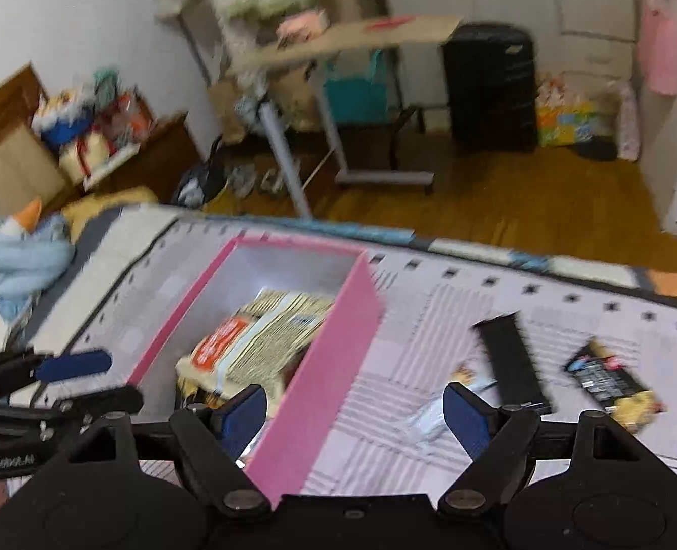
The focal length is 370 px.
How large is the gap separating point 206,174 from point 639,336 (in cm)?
125.8

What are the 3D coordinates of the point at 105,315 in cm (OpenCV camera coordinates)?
(-46.7, 7.1, 64.5)

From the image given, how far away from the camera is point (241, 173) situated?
1653 millimetres

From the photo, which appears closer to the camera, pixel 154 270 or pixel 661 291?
pixel 661 291

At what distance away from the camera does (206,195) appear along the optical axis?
119.8 centimetres

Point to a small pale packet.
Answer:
(435, 410)

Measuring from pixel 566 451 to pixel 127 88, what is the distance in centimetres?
182.3

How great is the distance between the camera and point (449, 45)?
113.2cm

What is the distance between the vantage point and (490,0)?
109.4 cm

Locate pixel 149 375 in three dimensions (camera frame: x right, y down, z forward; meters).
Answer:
(-0.223, 0.113, 0.390)

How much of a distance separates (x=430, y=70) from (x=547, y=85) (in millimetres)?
507

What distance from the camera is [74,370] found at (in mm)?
204

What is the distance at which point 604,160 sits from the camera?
122.5 centimetres

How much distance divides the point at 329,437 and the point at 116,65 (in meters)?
1.70

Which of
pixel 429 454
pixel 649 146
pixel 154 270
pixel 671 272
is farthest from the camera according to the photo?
pixel 649 146

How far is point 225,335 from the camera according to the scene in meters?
0.38

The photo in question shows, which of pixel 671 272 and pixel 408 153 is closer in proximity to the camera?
pixel 671 272

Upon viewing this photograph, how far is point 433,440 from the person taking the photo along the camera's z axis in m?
0.33
